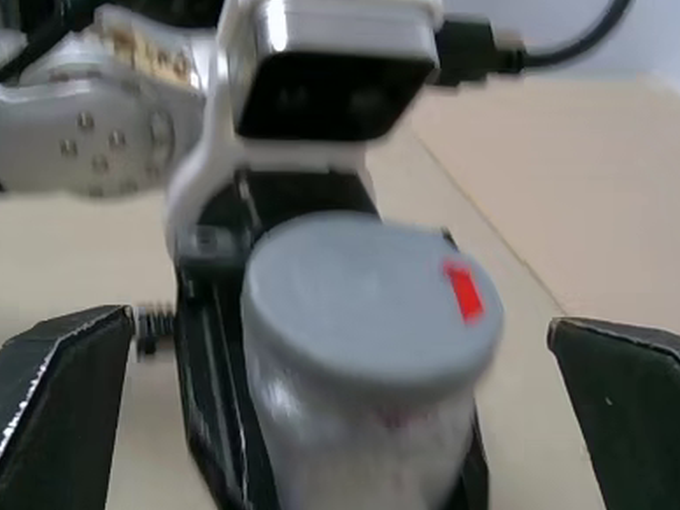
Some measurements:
Euclidean point x=4, y=372–point x=302, y=160 (centimetres) = 12
point x=616, y=361 distance from point x=67, y=319 (centimetres) = 7
nearer of point x=346, y=300 and point x=4, y=372 = point x=4, y=372
deeper of point x=135, y=70 and point x=333, y=16 = point x=135, y=70
Euclidean point x=346, y=300–point x=135, y=70 (centimetres) = 14
point x=302, y=160 compared to point x=616, y=361, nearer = point x=616, y=361
